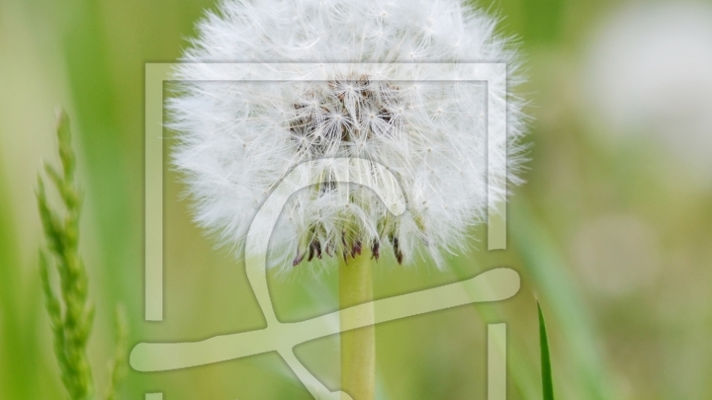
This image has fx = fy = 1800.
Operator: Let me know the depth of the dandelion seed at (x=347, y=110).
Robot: Approximately 23.2 cm.
